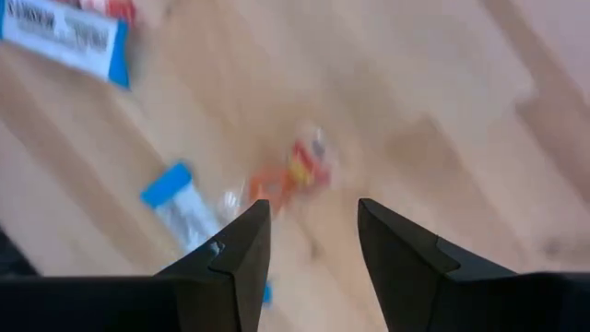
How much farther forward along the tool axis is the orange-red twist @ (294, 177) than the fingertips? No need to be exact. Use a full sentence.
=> The forward offset of the orange-red twist @ (294, 177) from the gripper's fingertips along the gripper's pointing direction is 5cm.
